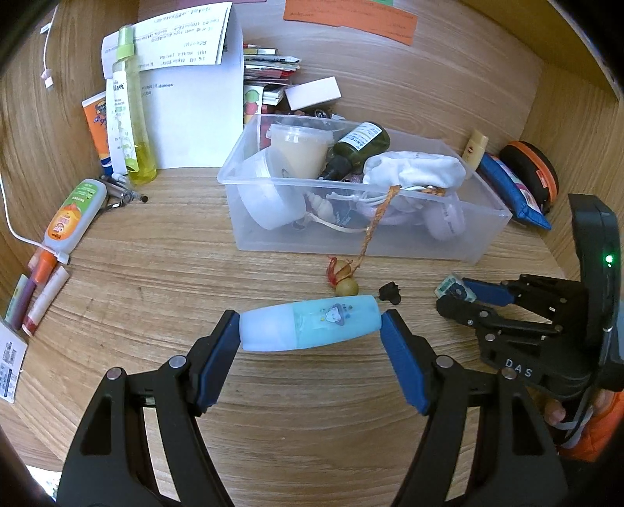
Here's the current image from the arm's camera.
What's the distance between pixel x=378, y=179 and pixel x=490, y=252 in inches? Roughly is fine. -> Estimated: 8 inches.
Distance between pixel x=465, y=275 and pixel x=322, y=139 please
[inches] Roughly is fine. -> I'd say 8 inches.
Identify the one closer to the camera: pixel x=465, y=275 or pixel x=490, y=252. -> Pixel x=465, y=275 is closest.
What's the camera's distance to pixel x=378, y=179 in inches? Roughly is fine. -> Estimated at 7 inches.
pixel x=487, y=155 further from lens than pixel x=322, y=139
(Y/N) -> Y
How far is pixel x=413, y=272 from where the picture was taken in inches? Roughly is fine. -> About 8 inches.
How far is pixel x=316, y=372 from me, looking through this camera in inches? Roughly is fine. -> Somewhere near 6 inches.
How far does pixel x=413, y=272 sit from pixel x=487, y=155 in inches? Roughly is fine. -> About 14 inches apart.
